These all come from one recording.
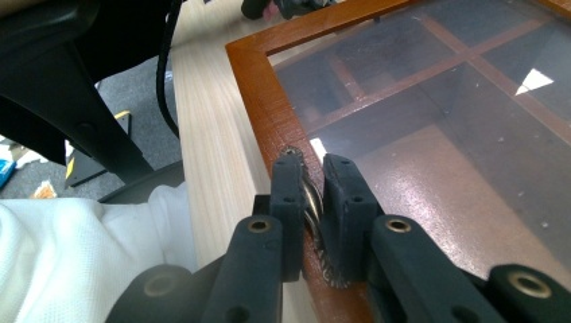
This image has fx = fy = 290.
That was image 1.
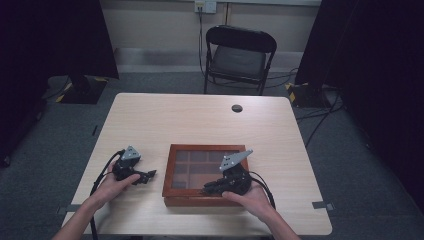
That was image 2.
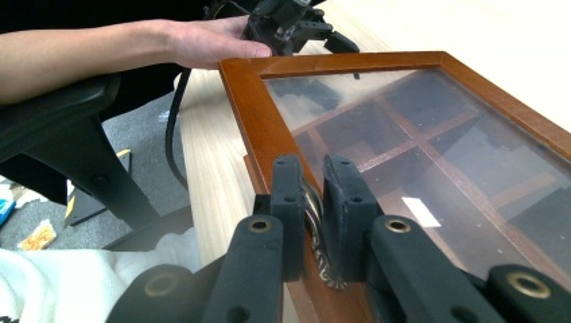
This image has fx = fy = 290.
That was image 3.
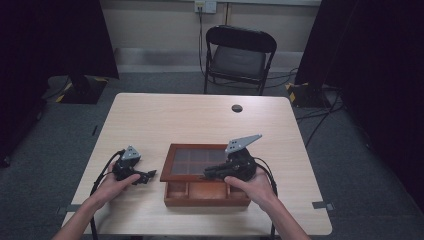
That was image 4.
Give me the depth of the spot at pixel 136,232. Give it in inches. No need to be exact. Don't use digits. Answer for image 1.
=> thirteen inches
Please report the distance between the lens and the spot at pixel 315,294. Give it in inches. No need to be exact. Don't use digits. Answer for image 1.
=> four inches
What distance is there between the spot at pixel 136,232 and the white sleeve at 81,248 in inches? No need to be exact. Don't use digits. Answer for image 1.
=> two inches
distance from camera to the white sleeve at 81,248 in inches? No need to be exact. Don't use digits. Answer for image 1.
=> twelve inches
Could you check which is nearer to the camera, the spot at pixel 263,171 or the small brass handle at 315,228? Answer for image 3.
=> the small brass handle at 315,228
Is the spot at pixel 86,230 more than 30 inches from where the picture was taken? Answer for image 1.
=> no
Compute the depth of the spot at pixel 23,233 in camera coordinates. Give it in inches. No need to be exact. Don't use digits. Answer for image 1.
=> twelve inches
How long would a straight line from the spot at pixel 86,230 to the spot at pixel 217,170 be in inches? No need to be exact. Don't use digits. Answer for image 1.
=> seven inches
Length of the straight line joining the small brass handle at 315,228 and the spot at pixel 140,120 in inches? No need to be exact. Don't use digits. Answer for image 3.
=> seventy-five inches
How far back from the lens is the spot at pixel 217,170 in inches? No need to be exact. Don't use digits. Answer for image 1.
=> ten inches
